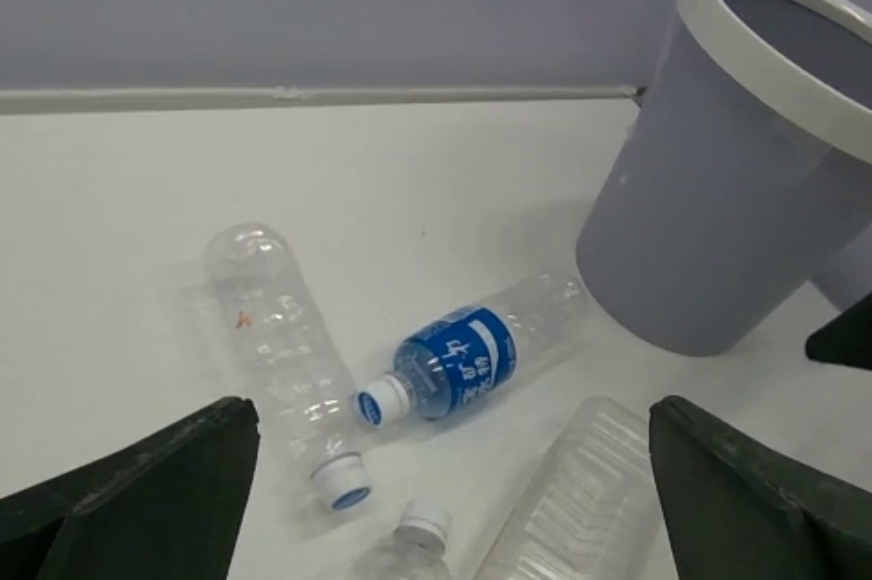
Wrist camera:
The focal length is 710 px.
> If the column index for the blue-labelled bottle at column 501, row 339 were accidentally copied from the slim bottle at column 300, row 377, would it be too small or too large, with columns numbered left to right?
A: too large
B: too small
B: too small
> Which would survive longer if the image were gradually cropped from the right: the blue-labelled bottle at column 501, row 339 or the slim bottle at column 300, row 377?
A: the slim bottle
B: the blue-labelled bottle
A: the slim bottle
